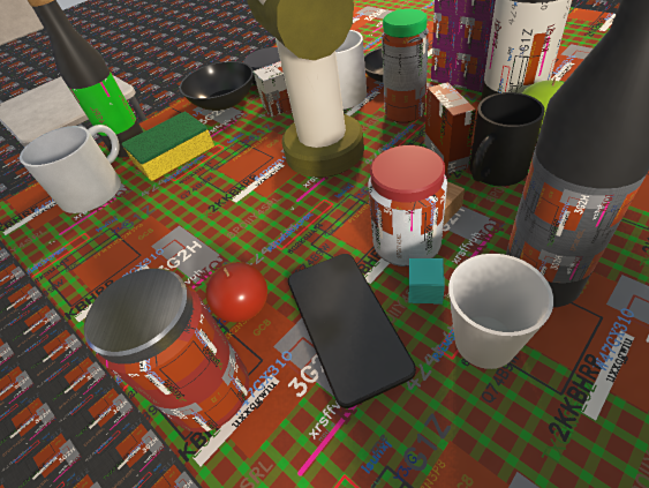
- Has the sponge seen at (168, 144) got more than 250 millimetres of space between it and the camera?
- Yes
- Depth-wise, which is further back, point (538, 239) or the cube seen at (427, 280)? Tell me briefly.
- Probably the cube seen at (427, 280).
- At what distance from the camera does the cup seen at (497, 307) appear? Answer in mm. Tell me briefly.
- 374 millimetres from the camera.
